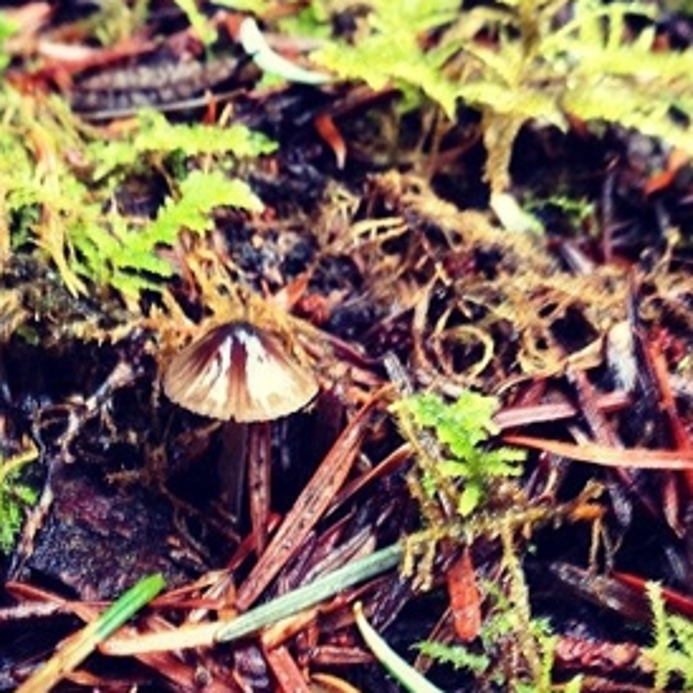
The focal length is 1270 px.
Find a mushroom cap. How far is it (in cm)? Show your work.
Location: (239, 375)
Endpoints: (165, 370), (317, 383)
Size in the image = √((317 - 165)² + (383 - 370)²) = 153 px
True size ≈ 1.3 cm
Depth = focal length · true size / size in the image = 1270 · 1.3 / 153 = 10.8 cm
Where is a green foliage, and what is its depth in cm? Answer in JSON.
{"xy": [522, 29], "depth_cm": 13.9}
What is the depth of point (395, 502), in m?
0.12
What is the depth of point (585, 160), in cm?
13.9
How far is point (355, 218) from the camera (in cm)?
13.3
